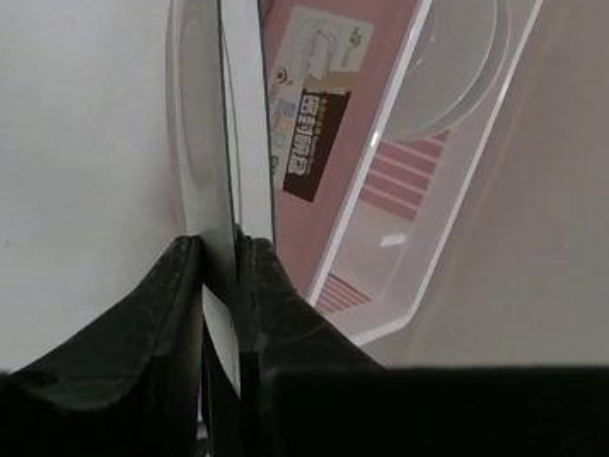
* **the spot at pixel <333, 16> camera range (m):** 0.534
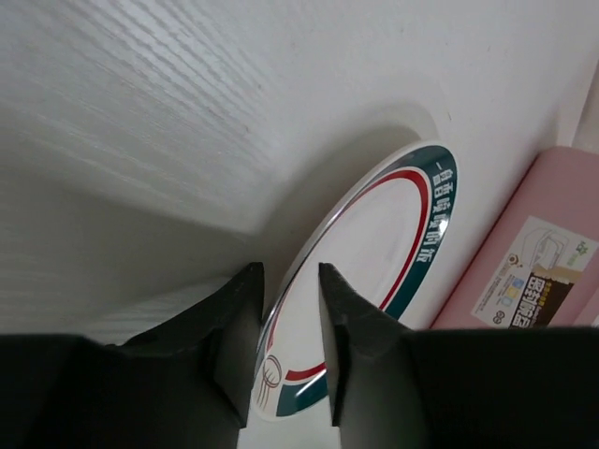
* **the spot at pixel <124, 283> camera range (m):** 0.105
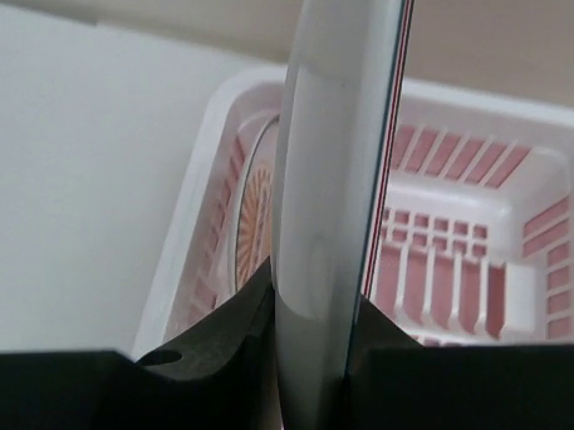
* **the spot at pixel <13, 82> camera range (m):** 0.554
